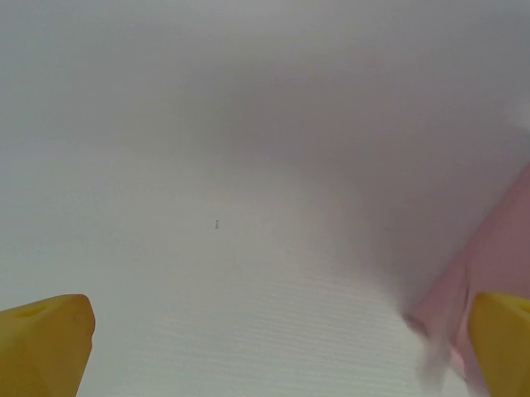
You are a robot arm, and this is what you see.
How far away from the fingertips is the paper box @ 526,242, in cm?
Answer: 25.4 cm.
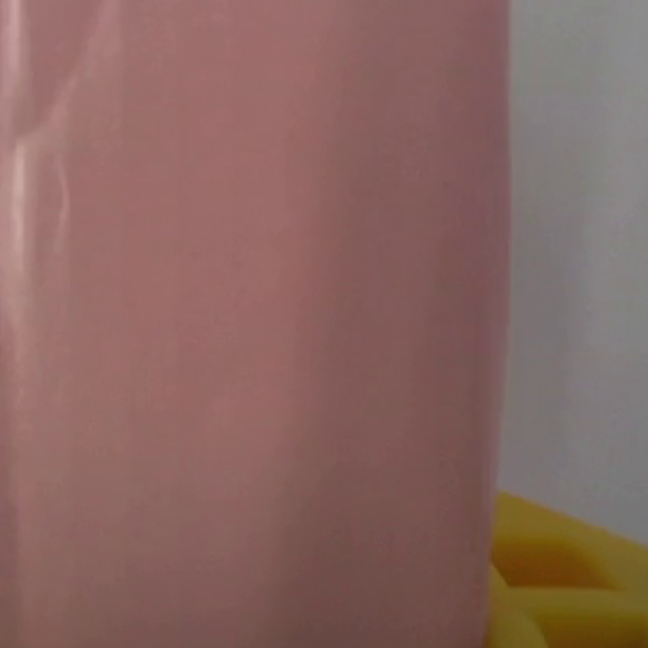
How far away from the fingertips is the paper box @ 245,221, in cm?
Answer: 5.2 cm.
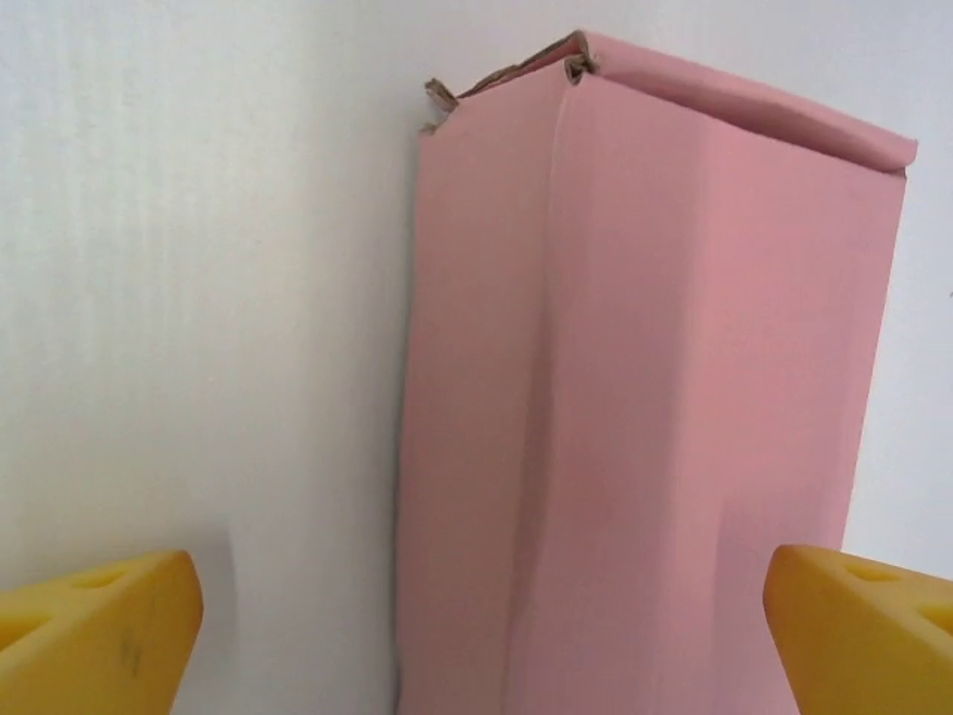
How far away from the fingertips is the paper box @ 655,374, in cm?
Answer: 4.2 cm.
